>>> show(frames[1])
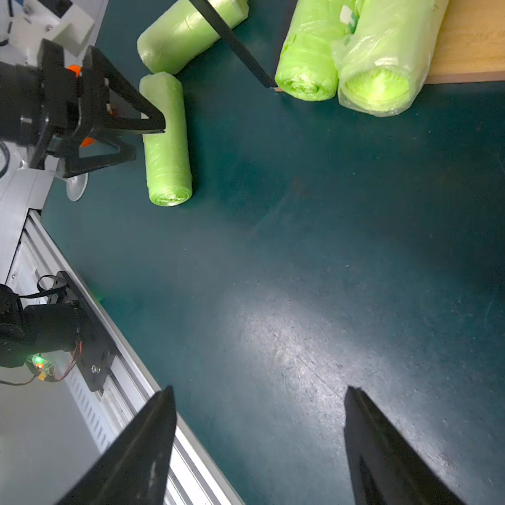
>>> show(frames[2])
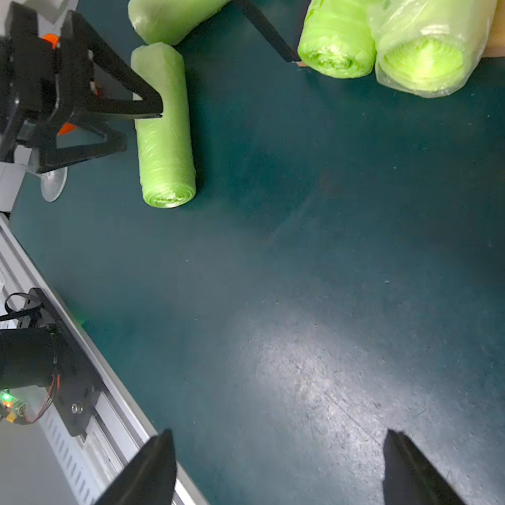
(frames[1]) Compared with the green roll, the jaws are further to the right in the image.
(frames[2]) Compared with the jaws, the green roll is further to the left in the image.
